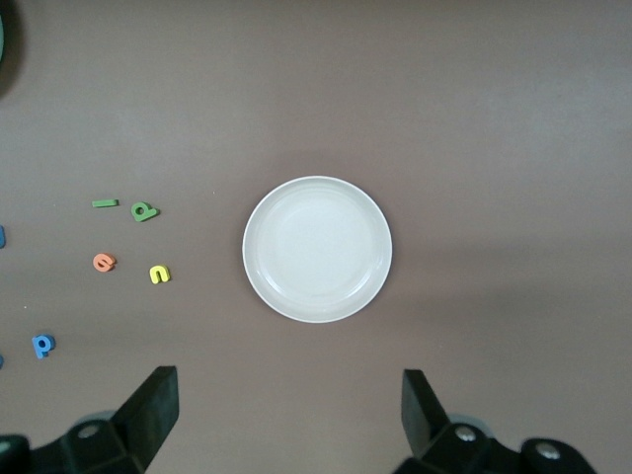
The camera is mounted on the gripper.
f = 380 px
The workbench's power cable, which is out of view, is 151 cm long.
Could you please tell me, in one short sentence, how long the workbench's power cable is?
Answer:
The workbench's power cable is 151 cm long.
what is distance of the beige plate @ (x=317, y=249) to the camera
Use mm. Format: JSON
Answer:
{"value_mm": 527}
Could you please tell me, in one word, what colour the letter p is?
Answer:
Blue
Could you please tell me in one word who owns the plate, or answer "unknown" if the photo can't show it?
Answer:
Unknown
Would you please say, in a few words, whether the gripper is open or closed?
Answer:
It is open.
